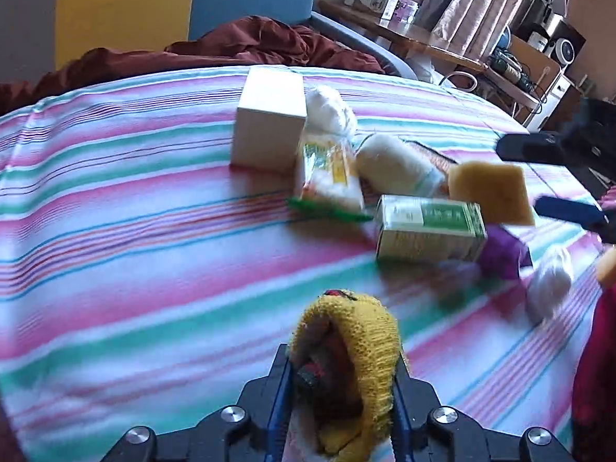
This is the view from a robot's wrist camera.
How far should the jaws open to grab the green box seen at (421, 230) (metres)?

0.042

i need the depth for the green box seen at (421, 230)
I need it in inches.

7.5

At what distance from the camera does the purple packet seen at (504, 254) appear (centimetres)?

21.4

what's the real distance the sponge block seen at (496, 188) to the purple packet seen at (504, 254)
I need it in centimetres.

5.4

